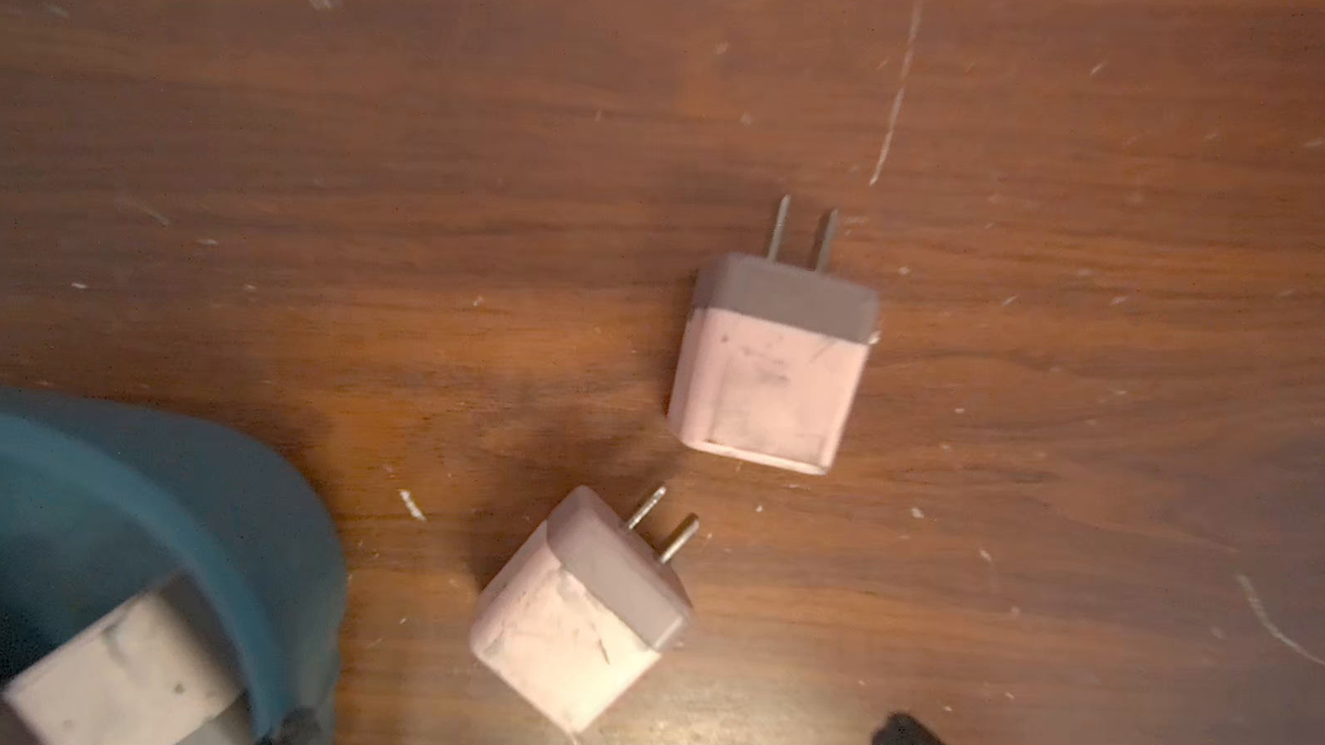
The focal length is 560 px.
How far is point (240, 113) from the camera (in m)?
0.14
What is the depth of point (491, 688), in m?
0.16
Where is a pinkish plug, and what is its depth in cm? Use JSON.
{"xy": [583, 609], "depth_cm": 13.3}
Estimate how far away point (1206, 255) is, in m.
0.16
